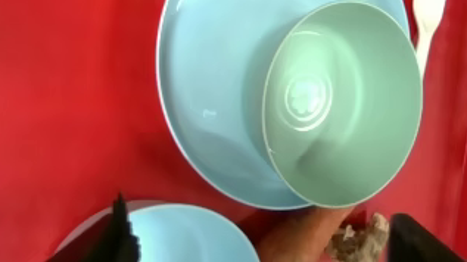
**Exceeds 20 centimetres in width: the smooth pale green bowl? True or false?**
False.

